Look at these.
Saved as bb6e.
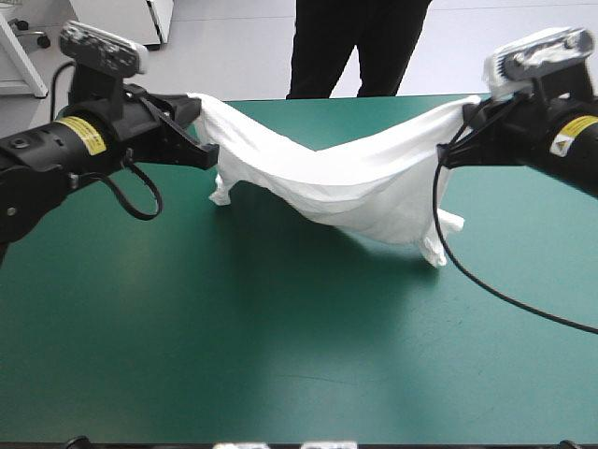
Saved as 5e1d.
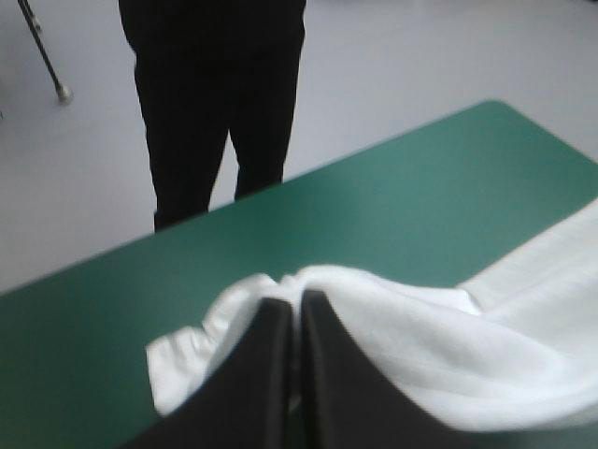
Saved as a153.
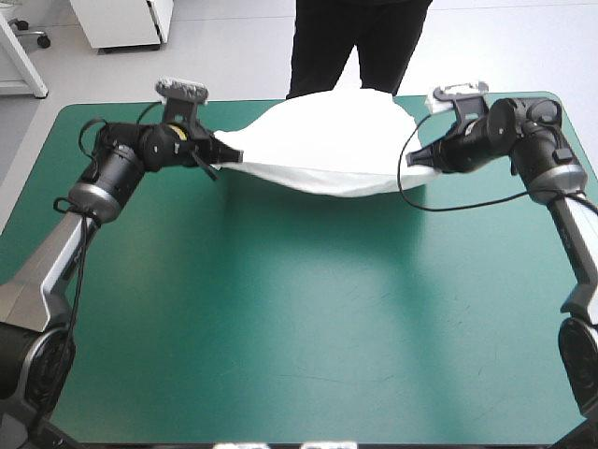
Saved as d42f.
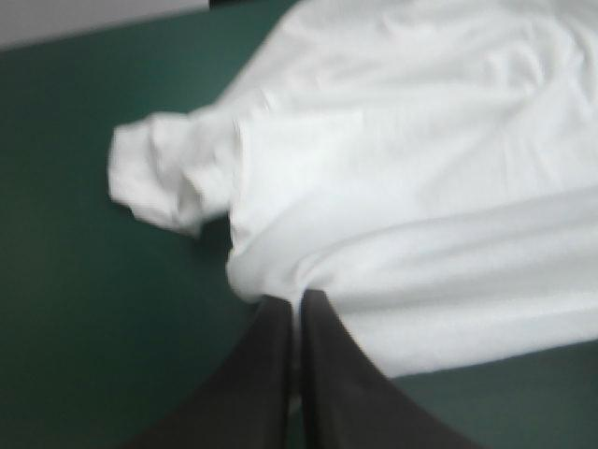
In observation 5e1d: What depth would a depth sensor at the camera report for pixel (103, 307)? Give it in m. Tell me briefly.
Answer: 0.63 m from the camera.
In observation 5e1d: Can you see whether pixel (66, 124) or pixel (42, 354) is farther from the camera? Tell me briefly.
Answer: Looks like pixel (66, 124).
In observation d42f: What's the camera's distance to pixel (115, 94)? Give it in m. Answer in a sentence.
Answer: I'd estimate 0.38 m.
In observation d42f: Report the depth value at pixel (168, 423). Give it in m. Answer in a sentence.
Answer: Its depth is about 0.06 m.
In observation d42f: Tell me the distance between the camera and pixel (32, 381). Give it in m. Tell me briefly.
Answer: Looks like 0.28 m.
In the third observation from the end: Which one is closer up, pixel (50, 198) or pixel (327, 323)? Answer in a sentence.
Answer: Pixel (327, 323) is closer.
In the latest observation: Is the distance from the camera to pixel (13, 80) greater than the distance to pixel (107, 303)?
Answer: Yes
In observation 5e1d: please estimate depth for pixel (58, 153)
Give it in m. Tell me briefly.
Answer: About 2.23 m.
